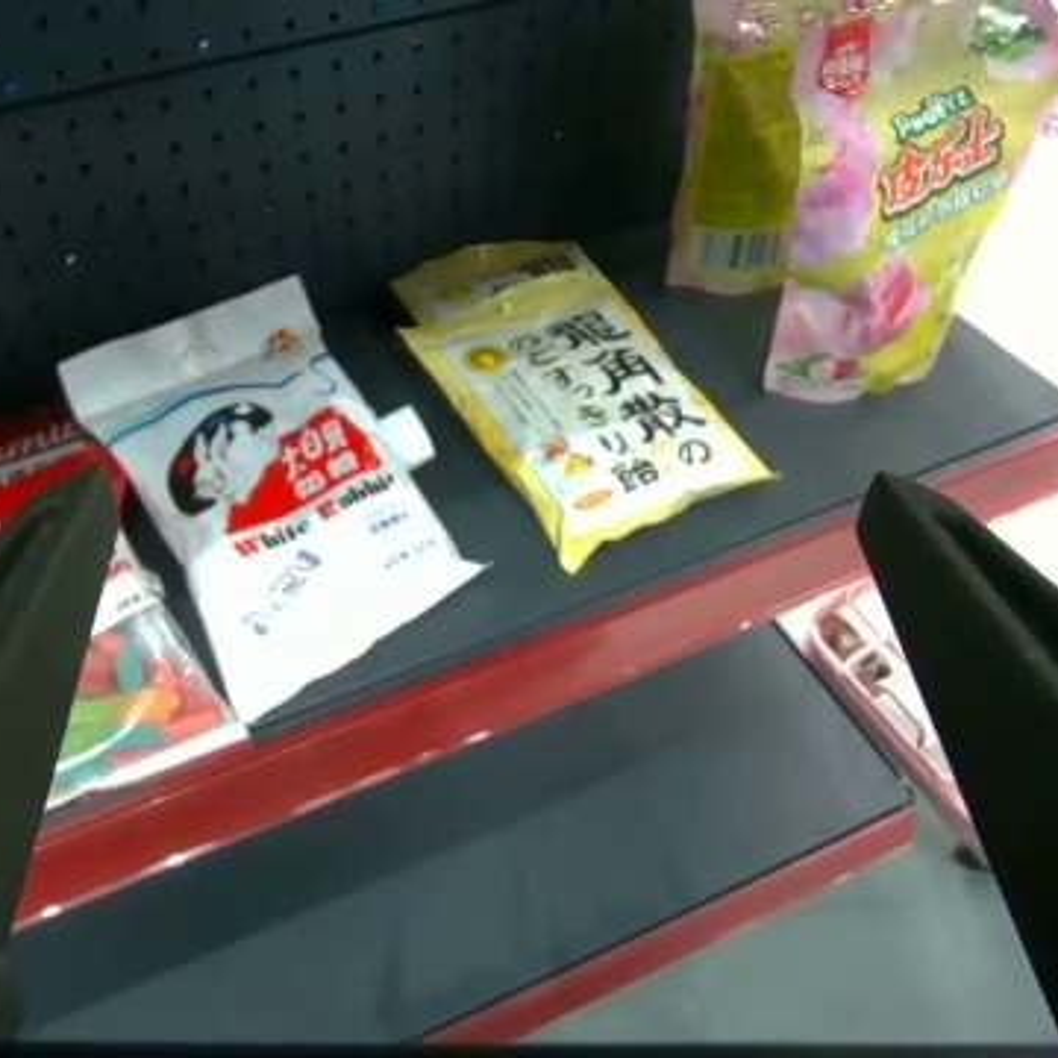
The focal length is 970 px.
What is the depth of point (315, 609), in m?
0.449
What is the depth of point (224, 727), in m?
0.426
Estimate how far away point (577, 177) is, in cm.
64.6
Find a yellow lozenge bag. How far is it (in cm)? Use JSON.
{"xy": [589, 415], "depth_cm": 52.1}
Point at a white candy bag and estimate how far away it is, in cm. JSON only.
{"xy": [218, 398], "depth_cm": 50.2}
